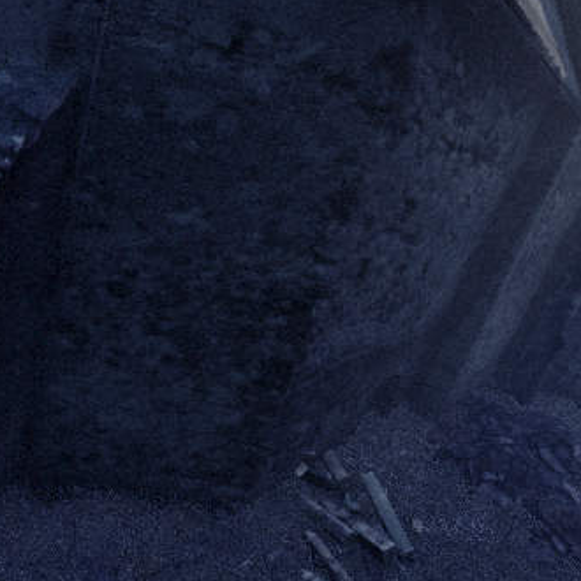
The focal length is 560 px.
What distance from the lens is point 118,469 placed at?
6994mm

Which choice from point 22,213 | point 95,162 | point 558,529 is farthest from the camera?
point 558,529

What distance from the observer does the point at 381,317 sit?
867cm

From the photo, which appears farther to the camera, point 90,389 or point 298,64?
point 90,389

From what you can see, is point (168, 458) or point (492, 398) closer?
point (168, 458)

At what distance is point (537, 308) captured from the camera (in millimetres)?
14899

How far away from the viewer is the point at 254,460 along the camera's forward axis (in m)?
7.39

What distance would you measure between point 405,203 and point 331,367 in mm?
2435

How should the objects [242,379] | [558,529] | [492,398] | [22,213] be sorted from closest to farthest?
[22,213], [242,379], [558,529], [492,398]

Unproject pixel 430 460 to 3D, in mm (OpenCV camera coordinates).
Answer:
(2649, 3268, 10517)

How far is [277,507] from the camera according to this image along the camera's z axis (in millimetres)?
7888

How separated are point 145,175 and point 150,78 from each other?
0.90 metres

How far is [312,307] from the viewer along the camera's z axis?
677 cm

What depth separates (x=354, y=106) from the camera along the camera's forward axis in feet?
19.9

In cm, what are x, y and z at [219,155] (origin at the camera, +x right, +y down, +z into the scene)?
(-74, -135, 593)

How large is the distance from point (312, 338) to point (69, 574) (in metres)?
3.91

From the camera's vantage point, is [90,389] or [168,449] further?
[168,449]

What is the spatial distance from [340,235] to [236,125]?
5.42 feet

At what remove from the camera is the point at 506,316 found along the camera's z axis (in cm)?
1313

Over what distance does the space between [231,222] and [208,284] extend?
746 millimetres

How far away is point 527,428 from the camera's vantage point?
43.0 feet

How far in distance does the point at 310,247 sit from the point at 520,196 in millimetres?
6339

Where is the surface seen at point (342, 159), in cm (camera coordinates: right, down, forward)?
(55, -137, 622)
